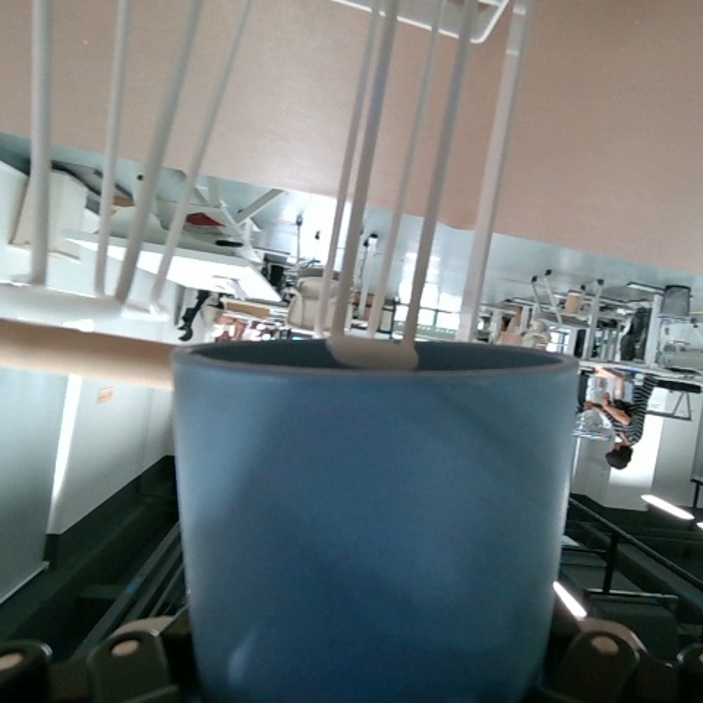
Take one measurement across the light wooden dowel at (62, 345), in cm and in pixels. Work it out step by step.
Physical size: about 1.2 cm
Opposite edges: (59, 373), (65, 328)
Size in the image = sqrt((65 - 59)^2 + (373 - 328)^2) = 45 px
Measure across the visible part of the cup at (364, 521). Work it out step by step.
Physical size: about 7.0 cm
Opposite edges: (182, 521), (563, 521)
Size in the image = 563 - 182 = 381 px
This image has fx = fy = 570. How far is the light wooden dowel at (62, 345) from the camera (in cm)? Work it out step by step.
Depth = focal length * physical size / size in the image = 570 * 1.2 / 45 = 15.2 cm
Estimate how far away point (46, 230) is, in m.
0.237
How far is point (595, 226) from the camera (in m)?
0.544
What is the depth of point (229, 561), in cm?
9.5
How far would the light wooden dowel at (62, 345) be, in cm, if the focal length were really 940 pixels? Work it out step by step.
Depth = focal length * physical size / size in the image = 940 * 1.2 / 45 = 25.1 cm
